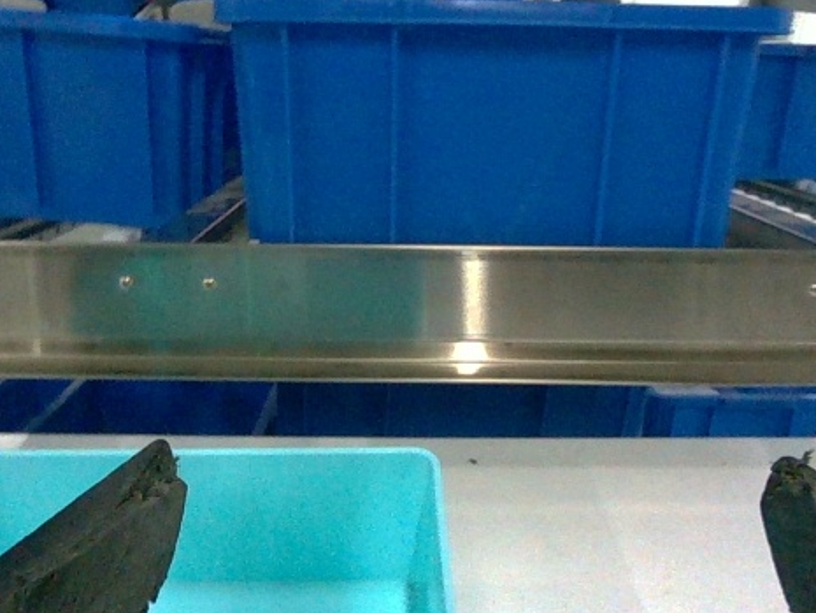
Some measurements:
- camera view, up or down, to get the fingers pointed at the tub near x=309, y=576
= down
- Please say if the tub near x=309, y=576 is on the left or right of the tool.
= left
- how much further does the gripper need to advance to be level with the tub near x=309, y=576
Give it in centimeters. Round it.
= 21
